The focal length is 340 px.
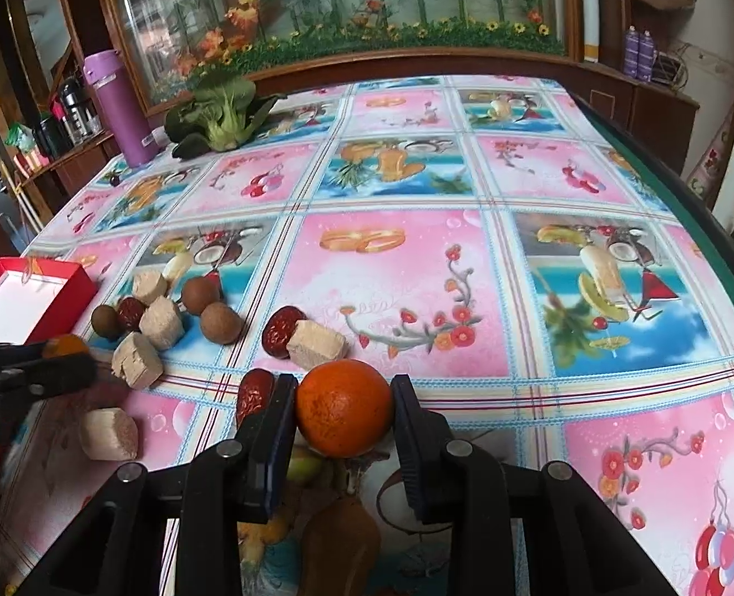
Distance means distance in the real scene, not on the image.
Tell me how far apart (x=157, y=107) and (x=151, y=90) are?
108 mm

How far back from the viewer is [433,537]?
0.322 ft

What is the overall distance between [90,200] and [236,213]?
1.131 ft

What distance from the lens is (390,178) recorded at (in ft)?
0.86

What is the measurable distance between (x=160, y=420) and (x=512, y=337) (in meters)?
0.18

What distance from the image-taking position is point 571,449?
11.1 cm

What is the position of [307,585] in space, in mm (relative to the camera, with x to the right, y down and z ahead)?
(-19, 103, 88)

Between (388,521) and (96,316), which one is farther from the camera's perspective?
(96,316)

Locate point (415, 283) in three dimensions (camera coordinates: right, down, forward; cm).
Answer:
(2.6, -0.8, 18.4)

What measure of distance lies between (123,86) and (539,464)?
0.64m

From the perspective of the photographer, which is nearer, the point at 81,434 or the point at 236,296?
the point at 81,434

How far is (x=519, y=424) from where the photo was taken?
12.3 centimetres

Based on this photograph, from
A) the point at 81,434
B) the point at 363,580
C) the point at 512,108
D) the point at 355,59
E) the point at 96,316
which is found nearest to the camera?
the point at 363,580

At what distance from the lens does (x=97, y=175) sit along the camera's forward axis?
42.8 cm

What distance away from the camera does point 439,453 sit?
0.244 ft

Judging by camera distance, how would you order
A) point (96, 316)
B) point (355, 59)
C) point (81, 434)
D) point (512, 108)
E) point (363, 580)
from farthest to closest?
point (355, 59)
point (512, 108)
point (96, 316)
point (81, 434)
point (363, 580)

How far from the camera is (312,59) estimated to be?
1025 mm

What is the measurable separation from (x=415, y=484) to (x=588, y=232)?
20.8 centimetres

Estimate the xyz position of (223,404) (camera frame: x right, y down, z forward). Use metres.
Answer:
(-0.067, 0.050, 0.145)

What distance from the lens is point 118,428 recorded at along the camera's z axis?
0.395 feet

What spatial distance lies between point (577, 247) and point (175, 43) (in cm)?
155.2

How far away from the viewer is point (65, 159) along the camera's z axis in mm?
1026

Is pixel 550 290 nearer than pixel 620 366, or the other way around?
pixel 620 366
